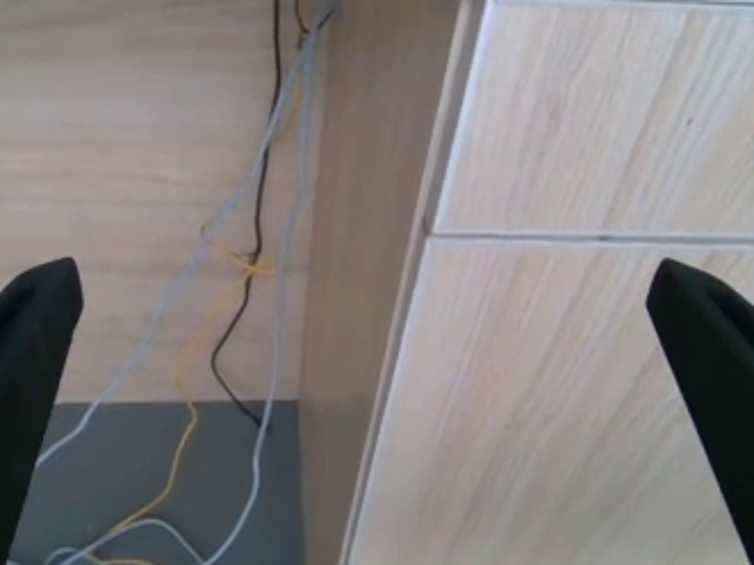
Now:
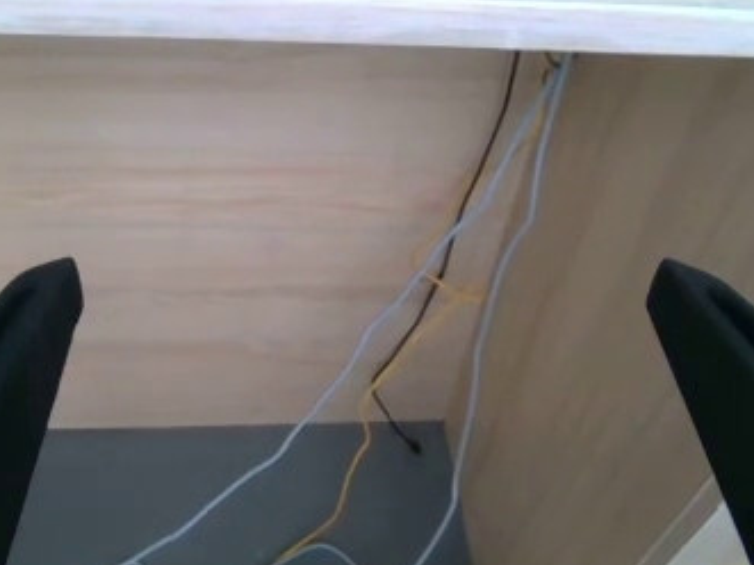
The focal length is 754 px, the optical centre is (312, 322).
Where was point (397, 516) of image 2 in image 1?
[233, 493]
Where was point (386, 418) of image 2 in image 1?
[228, 397]
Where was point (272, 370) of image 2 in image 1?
[111, 346]
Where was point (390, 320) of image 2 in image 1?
[215, 296]
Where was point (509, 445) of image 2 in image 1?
[311, 420]
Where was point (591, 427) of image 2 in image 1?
[333, 395]
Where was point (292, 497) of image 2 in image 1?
[131, 473]
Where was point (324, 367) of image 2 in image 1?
[163, 345]
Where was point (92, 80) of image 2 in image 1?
out of view
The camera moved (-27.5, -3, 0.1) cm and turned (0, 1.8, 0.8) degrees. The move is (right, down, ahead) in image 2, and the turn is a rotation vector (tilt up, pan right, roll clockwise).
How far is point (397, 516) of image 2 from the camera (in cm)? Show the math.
Match in image 1: (233, 493)
Lens distortion: small
With the camera's turn undone = (233, 493) rotated by (0, -1.8, -0.8) degrees = (211, 495)
Disparity in x = 211 - 397 = -186 px
Pixels from centre = 211 - 312 = -101 px
Depth = (focal length * move right - pixels from centre * move ahead) / disparity = (754 * (-27.5) - (-101) * 0.1) / (-186) = (-20735 - (-10.1)) / (-186) = -20724.9 / (-186) = 111.4 cm
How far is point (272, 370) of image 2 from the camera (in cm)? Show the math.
Match in image 1: (111, 346)
Lens distortion: small
With the camera's turn undone = (111, 346) rotated by (0, -1.8, -0.8) degrees = (86, 349)
Disparity in x = 86 - 272 = -186 px
Pixels from centre = 86 - 312 = -226 px
Depth = (focal length * move right - pixels from centre * move ahead) / disparity = (754 * (-27.5) - (-226) * 0.1) / (-186) = (-20735 - (-22.6)) / (-186) = -20712.4 / (-186) = 111.4 cm
